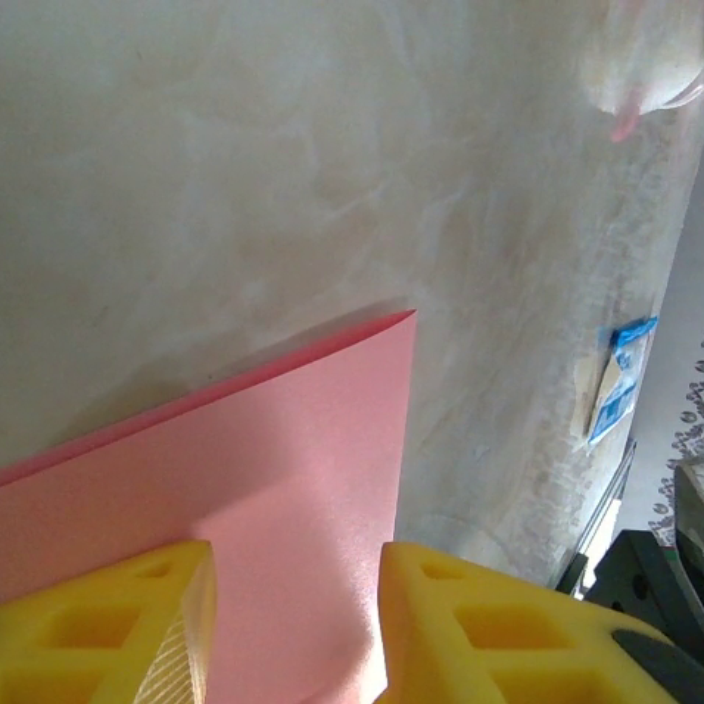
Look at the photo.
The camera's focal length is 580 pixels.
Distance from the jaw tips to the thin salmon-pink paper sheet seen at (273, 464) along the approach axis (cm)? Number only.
1.9
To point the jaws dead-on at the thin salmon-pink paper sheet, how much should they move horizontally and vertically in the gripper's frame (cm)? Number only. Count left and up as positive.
+0.4, +0.7
